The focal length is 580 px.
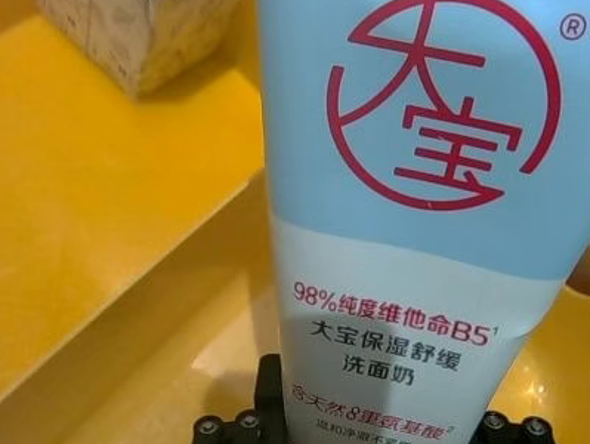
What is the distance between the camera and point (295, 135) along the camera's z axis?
0.10 m

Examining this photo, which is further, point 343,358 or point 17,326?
point 17,326

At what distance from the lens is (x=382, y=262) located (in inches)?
4.43

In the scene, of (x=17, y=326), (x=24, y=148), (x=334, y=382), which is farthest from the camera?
(x=24, y=148)

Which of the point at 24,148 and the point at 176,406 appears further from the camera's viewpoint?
the point at 24,148

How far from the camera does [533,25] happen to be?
8.4cm

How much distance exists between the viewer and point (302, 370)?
13.5 centimetres

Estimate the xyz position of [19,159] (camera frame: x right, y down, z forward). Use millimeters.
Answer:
(-134, -30, 294)

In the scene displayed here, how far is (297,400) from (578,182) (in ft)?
0.27

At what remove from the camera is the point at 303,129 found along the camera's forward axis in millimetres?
102

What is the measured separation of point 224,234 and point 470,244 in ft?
0.40

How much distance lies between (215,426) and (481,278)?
0.08 m

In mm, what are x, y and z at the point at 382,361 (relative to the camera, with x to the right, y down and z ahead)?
(19, 30, 124)

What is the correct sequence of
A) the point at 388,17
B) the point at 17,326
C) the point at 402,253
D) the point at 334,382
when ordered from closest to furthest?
the point at 388,17, the point at 402,253, the point at 334,382, the point at 17,326

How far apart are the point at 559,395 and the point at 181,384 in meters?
0.21

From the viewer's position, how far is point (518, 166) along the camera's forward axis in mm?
96

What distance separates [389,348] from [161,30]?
0.20 m

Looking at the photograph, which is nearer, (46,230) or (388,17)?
(388,17)

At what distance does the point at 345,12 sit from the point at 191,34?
0.22m

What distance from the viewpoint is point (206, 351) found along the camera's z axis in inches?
11.20

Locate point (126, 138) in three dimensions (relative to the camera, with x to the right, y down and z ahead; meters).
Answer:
(-0.087, -0.043, 0.312)

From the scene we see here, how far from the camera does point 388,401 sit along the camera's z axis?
12.9cm

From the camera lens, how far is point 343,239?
4.41 inches
